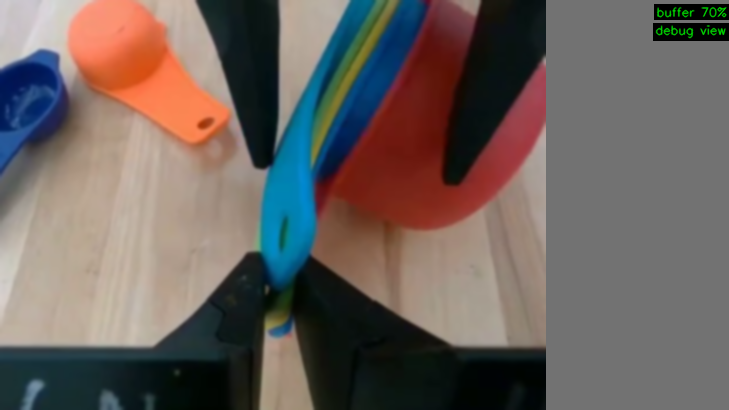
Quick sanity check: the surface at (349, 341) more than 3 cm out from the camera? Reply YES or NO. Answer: YES.
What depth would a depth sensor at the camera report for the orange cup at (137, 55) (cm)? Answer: 22 cm.
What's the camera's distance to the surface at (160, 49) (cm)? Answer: 23 cm.
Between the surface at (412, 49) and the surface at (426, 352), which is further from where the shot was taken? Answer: The surface at (412, 49).
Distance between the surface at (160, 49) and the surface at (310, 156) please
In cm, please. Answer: 17 cm.
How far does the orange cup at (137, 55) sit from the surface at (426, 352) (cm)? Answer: 23 cm.
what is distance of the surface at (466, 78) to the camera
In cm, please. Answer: 10 cm.
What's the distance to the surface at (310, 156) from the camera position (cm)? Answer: 10 cm.
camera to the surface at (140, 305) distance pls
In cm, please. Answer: 18 cm.
